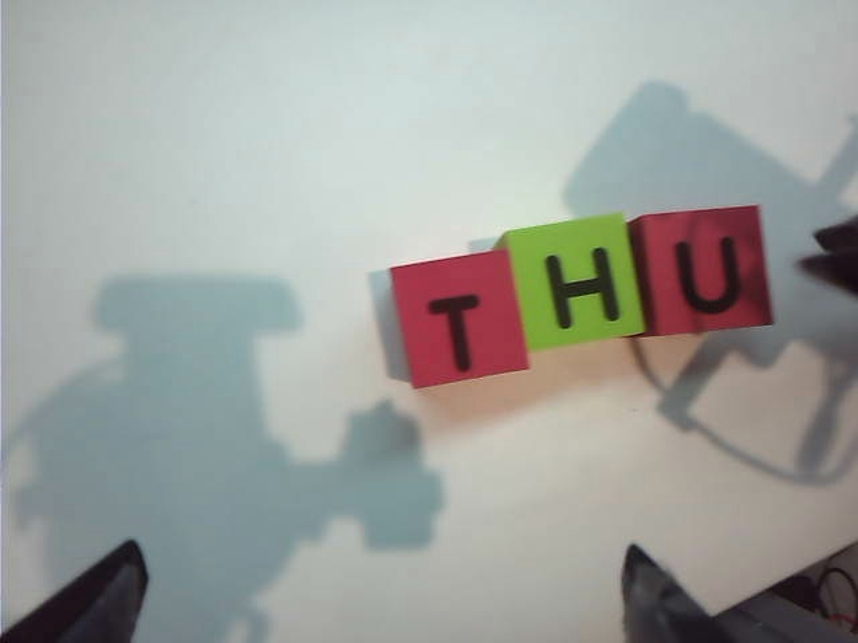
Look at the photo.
Is the red block located at (457, 304) too wide to fit between the fingers when they open to 0.078 meters?
Answer: no
Would the lime-green block located at (573, 267) turn out too wide for fingers spreading to 0.1 meters?
Answer: no
